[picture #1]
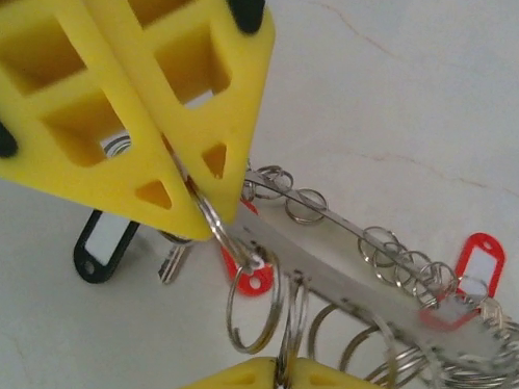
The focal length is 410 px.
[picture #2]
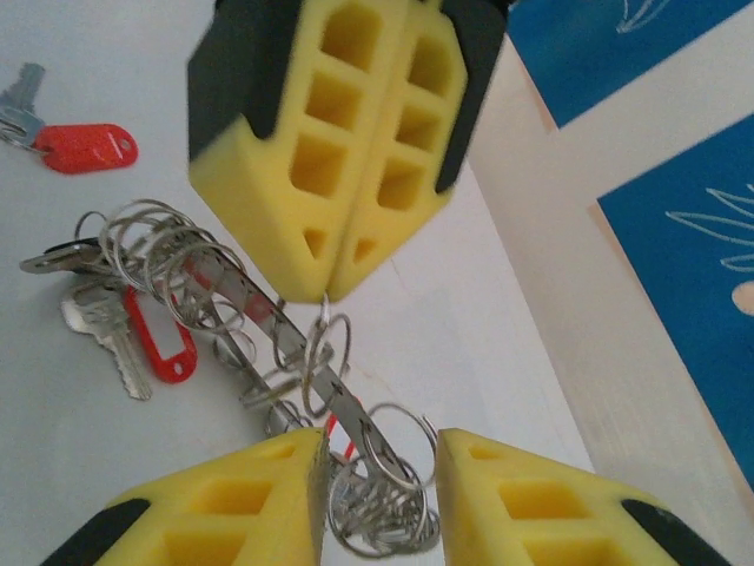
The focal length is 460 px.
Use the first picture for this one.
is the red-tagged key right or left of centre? right
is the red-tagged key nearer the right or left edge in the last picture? left
